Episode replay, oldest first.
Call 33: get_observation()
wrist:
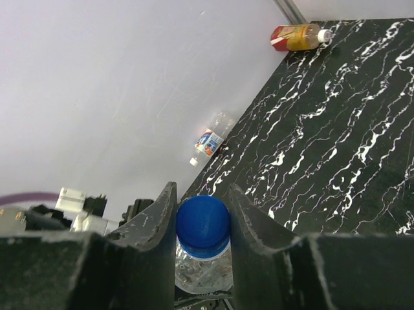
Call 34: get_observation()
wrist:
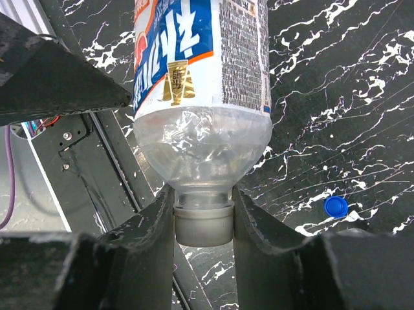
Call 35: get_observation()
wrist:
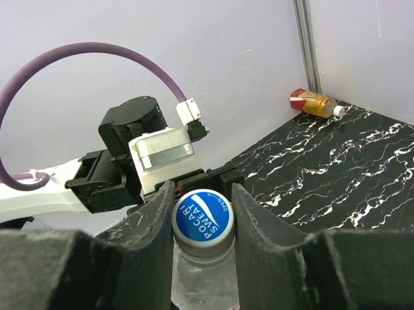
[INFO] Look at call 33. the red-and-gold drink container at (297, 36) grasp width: 2.8 in
